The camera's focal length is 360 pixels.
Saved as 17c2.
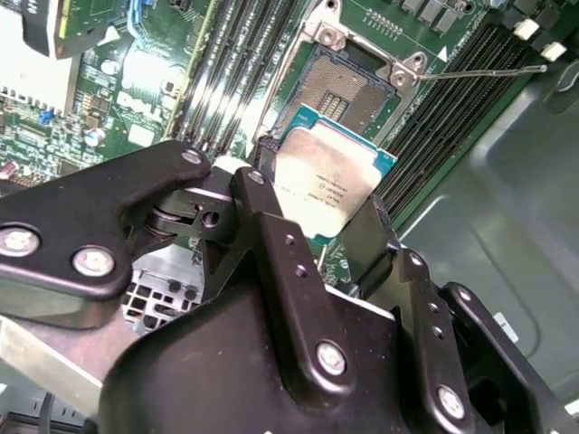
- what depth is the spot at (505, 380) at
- 3.6 inches.
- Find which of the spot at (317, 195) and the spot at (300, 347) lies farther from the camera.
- The spot at (317, 195).
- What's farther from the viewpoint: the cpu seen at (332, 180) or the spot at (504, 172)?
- The spot at (504, 172).
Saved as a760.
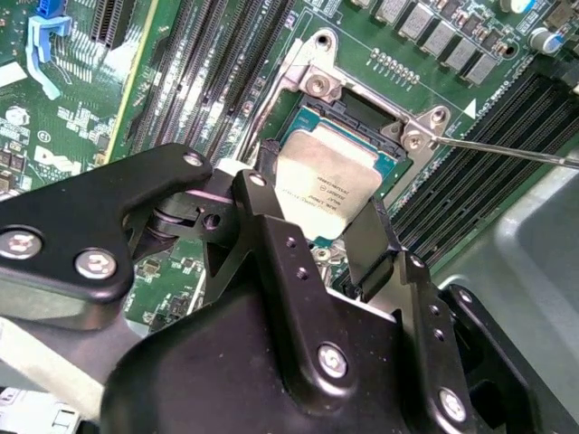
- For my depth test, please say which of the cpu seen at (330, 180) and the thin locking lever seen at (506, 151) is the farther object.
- The cpu.
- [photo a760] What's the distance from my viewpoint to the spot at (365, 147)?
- 5.8 inches.
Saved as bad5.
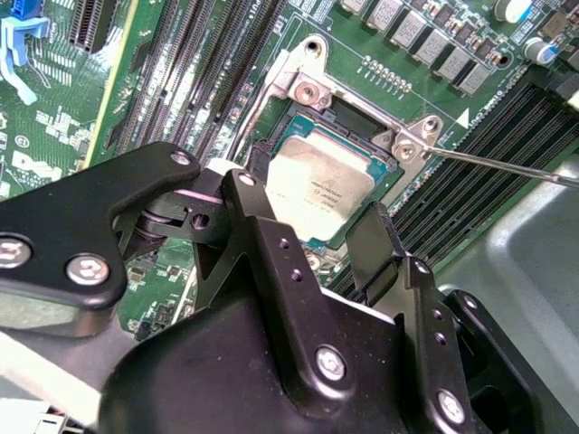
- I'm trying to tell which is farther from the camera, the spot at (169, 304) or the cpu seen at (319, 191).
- The spot at (169, 304).
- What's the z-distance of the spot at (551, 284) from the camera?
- 5.6 inches.
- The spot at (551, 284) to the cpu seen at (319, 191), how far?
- 4.0 inches.
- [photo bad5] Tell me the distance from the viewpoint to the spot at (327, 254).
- 6.9 inches.
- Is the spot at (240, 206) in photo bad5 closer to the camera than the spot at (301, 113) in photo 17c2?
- Yes.
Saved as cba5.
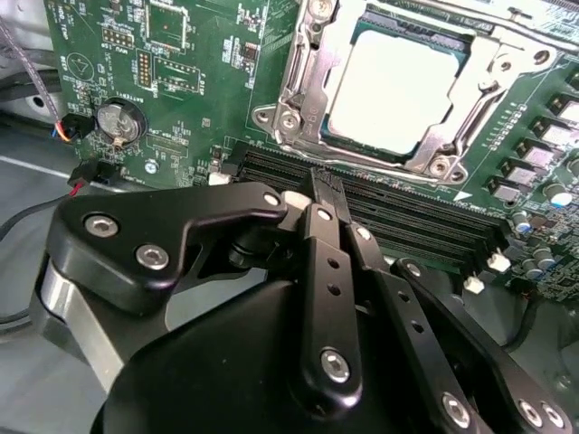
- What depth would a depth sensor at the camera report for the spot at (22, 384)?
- 4.8 inches.
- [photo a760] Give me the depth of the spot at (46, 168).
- 6.2 inches.
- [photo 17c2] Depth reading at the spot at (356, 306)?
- 3.6 inches.
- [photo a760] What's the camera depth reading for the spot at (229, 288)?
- 3.7 inches.
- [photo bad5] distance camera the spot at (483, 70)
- 4.8 inches.
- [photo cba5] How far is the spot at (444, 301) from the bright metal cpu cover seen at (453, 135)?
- 2.9 inches.
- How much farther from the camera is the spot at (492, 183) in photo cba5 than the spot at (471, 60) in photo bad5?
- 1.6 inches.
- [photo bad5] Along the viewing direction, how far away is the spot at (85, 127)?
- 5.4 inches.
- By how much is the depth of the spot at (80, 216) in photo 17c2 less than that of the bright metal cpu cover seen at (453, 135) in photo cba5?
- 3.2 inches.
